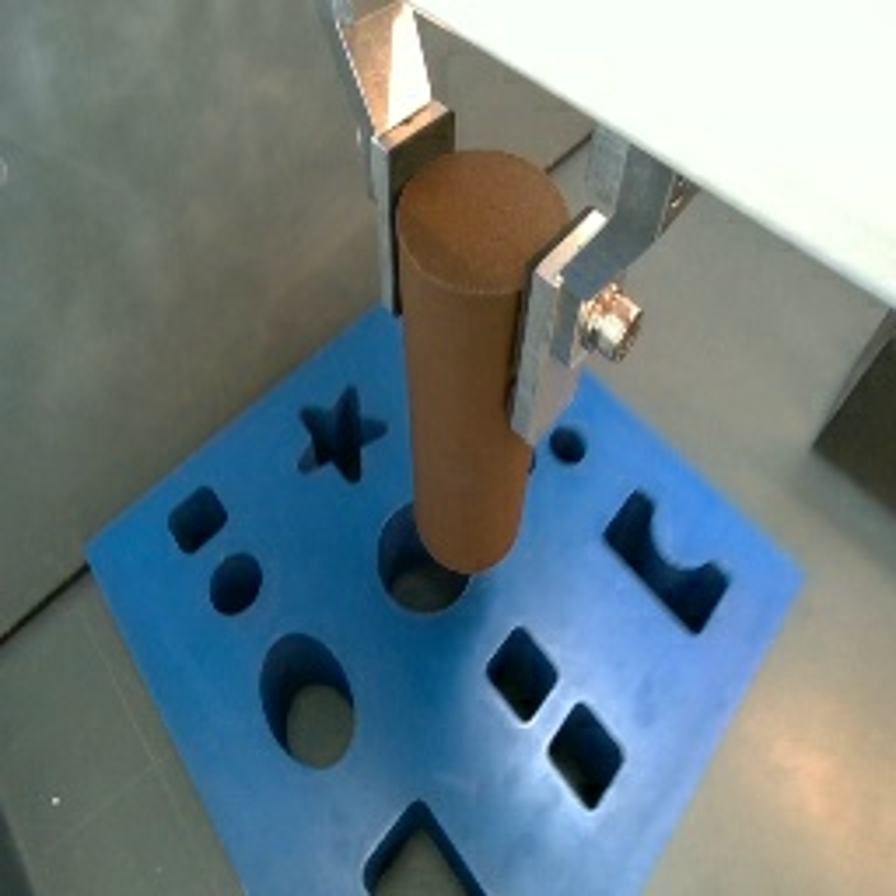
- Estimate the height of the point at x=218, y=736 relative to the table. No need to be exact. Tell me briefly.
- The point at x=218, y=736 is 5cm above the table.
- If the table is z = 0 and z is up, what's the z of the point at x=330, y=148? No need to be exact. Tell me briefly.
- Measured up from the table, the point at x=330, y=148 is at 7cm.
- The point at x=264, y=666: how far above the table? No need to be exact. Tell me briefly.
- Measured up from the table, the point at x=264, y=666 is at 5cm.
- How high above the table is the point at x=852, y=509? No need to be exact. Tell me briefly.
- Relative to the table, the height of the point at x=852, y=509 is 0cm.
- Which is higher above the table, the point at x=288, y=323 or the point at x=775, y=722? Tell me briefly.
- The one that's higher is the point at x=288, y=323.
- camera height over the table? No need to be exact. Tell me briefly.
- The camera is 27cm above the table.
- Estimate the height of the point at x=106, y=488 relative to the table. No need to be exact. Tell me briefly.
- The point at x=106, y=488 is 2cm above the table.
